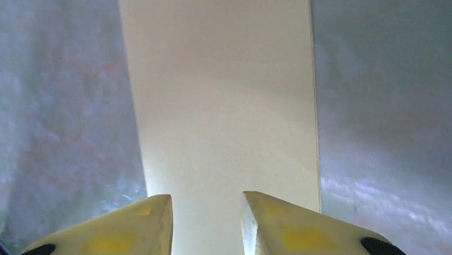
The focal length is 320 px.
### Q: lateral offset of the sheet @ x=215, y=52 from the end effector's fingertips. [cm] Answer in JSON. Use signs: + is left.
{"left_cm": -0.4}

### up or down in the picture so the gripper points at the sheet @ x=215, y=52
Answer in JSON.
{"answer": "up"}

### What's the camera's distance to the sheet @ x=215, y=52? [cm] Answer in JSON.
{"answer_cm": 13.7}

